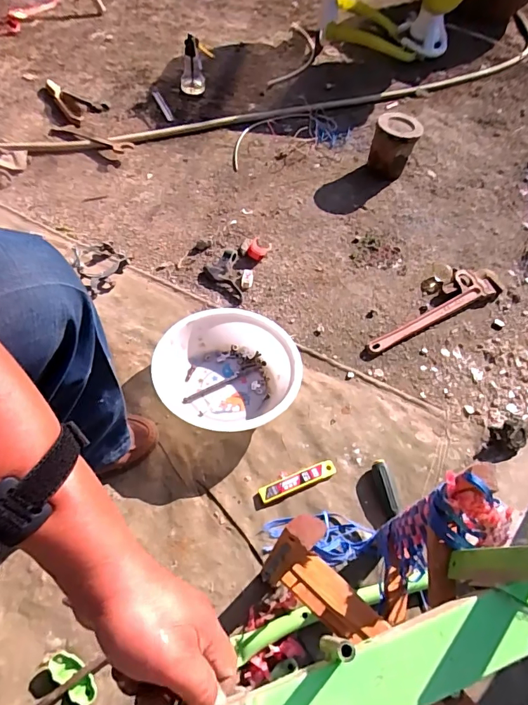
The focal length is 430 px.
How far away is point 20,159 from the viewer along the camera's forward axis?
1182mm

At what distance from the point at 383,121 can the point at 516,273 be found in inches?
19.78

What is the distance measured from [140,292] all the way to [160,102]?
31.70 inches

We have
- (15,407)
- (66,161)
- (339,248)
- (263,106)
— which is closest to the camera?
(15,407)

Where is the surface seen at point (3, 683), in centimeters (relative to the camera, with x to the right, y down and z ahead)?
(-32.6, 41.4, 53.9)

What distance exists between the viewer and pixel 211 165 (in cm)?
122.4

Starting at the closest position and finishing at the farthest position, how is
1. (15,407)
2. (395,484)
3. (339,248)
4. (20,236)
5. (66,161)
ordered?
(15,407)
(20,236)
(395,484)
(339,248)
(66,161)

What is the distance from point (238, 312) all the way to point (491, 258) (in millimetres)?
670

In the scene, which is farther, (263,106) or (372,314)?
(263,106)

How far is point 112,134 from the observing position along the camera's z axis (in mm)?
1281

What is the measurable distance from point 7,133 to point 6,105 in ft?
0.602

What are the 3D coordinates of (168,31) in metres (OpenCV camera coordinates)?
(-0.367, -1.234, 1.659)

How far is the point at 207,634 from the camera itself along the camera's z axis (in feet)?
0.969

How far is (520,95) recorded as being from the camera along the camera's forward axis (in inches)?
56.15

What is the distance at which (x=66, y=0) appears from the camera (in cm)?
192.6

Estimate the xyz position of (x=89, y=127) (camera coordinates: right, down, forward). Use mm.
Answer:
(-533, -688, 1319)

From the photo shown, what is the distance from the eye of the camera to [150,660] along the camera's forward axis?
10.34 inches

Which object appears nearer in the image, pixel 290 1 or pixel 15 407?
pixel 15 407

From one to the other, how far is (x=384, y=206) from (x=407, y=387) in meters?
0.533

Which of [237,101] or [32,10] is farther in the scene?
[32,10]

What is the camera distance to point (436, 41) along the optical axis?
4.778ft

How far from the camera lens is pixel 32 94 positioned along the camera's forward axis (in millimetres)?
1387

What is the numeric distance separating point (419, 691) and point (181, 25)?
2.082 metres
